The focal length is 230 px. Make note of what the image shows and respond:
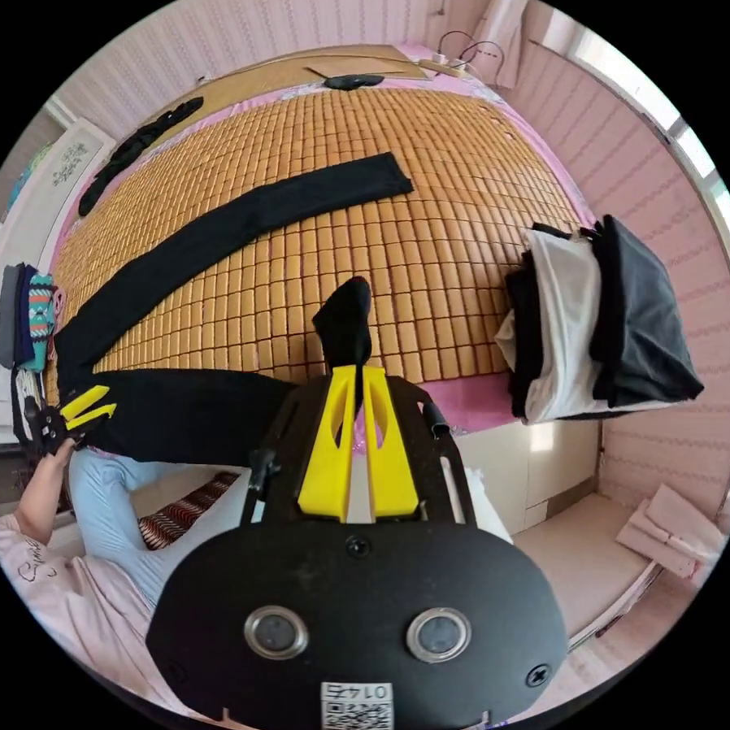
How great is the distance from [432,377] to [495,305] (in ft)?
0.457

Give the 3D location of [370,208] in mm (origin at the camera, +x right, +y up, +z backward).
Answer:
(9, 235, -297)

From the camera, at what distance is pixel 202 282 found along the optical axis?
0.961ft

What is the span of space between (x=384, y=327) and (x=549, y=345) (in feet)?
0.635

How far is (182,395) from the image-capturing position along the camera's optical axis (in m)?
0.268

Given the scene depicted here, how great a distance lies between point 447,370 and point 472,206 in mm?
276

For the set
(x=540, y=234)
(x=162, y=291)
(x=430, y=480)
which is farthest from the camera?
(x=162, y=291)

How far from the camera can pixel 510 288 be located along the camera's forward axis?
0.251 m

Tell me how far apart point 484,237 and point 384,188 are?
17.1 centimetres

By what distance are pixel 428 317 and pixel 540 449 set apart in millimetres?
898

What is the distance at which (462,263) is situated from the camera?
285 mm

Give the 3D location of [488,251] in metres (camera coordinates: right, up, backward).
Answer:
(0.186, 0.169, -0.288)

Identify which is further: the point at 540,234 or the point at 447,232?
the point at 447,232

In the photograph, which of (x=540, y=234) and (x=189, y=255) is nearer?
(x=540, y=234)

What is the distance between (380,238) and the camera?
0.293 metres

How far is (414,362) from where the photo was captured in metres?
0.276

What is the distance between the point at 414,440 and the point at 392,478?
1.7 cm

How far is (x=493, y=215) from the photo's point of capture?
295mm

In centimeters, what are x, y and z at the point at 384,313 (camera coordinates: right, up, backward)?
(2.5, 6.5, -28.3)

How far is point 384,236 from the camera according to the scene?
0.962 feet

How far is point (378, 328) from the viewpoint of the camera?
28.2 cm

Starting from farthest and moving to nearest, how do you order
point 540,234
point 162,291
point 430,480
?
1. point 162,291
2. point 540,234
3. point 430,480

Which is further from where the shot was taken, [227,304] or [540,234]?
[227,304]
